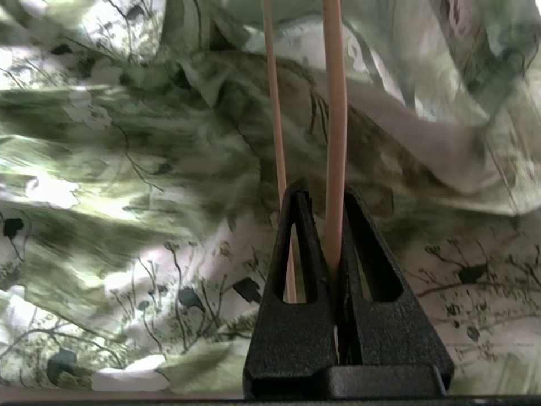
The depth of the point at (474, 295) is 22.0 centimeters.
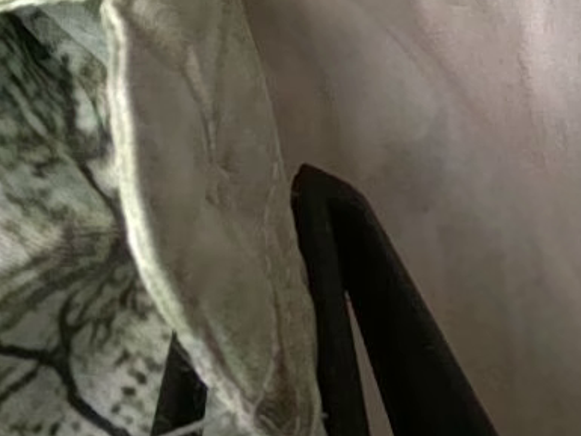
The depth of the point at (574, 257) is 19.4 centimeters.
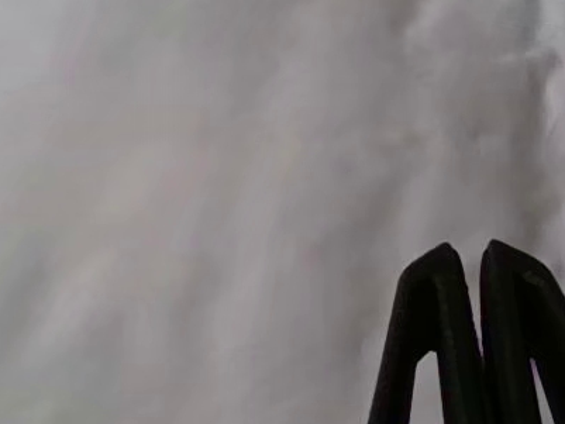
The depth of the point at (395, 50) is 45.5 centimeters.
